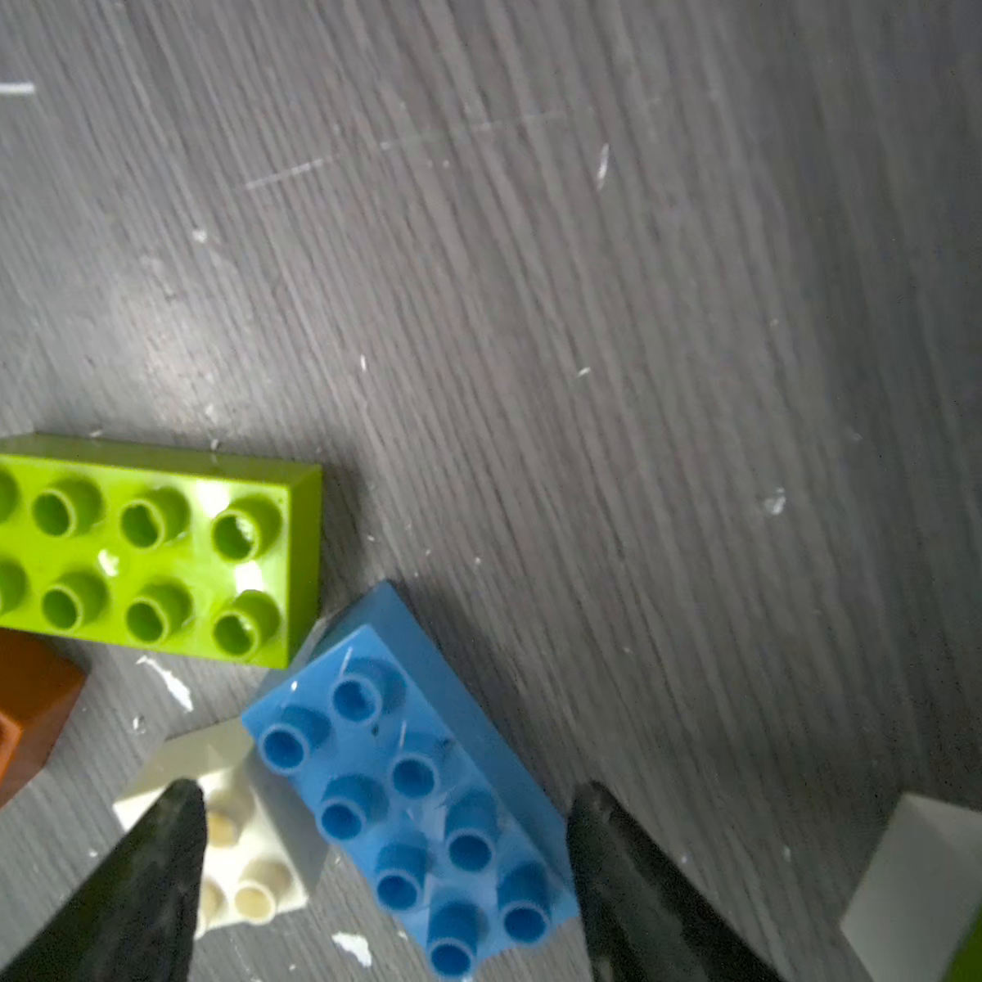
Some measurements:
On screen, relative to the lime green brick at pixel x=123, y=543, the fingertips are lower.
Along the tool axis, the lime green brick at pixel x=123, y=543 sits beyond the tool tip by 1.4 cm.
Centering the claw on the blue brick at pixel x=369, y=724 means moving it 1.3 cm to the left and 1.4 cm up.
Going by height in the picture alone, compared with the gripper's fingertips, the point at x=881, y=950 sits lower.
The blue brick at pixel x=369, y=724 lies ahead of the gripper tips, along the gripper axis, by 0.5 cm.
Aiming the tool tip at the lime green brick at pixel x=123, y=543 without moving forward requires 5.2 cm to the left and 4.1 cm up.
